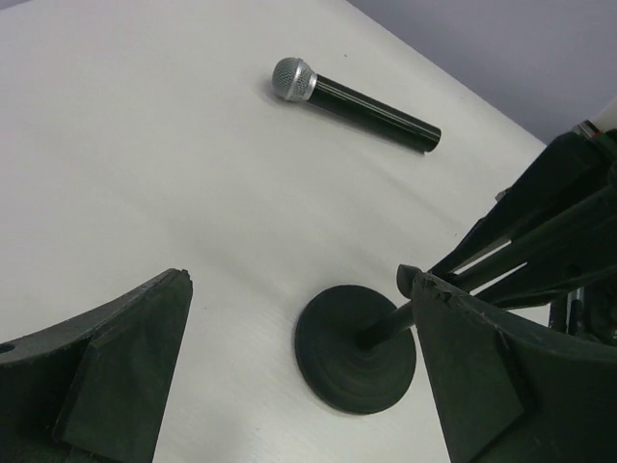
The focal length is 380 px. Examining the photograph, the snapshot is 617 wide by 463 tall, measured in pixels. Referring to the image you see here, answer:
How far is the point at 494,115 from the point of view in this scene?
2.150 ft

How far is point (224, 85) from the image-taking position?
45.6 cm

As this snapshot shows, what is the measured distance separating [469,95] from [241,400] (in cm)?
61.7

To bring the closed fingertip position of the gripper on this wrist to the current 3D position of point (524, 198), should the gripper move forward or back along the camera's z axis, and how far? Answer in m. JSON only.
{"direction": "forward", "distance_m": 0.059}

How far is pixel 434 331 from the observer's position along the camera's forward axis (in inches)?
4.91

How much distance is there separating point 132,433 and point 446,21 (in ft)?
2.565

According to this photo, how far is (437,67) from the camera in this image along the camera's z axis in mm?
673

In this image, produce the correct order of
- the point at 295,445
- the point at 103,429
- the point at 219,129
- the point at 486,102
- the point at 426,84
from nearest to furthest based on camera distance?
the point at 103,429, the point at 295,445, the point at 219,129, the point at 426,84, the point at 486,102

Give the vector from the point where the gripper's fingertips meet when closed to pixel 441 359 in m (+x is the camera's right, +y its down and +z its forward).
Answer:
(0.045, 0.021, -0.030)

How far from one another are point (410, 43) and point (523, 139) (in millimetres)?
281

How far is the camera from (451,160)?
544 mm

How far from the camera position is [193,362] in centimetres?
29.3

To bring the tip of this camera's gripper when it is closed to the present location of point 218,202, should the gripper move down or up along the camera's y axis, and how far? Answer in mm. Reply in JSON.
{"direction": "up", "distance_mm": 49}

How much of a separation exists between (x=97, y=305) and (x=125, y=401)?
0.742ft

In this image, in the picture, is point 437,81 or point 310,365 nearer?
point 310,365

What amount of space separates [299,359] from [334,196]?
0.619ft

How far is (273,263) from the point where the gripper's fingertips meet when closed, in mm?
214

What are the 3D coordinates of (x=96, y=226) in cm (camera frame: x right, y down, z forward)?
(-18.0, -0.6, 31.8)

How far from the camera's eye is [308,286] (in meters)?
0.362

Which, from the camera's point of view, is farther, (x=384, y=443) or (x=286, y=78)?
(x=286, y=78)

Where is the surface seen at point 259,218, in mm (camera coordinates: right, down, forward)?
(-50, -15, 380)

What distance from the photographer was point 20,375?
0.060m

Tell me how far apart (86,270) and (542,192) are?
12.63 inches

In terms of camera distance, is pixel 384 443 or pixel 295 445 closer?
pixel 295 445

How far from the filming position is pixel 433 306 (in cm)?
12.6

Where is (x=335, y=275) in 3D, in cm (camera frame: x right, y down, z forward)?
(2.5, 4.2, 37.9)

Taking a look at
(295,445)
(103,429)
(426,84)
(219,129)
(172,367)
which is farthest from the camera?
(426,84)
